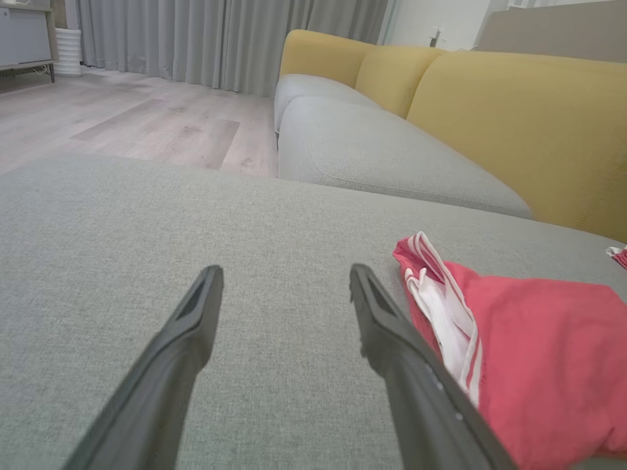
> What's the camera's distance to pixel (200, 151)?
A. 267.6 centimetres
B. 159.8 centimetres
B.
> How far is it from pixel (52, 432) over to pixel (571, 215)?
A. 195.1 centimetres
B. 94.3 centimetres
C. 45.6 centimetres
B.
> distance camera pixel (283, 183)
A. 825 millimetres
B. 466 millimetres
B.
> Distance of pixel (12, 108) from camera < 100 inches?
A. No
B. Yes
B.
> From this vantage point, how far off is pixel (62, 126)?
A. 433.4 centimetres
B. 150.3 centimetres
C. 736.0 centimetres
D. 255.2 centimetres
B.
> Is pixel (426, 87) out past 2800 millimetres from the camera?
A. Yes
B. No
B.
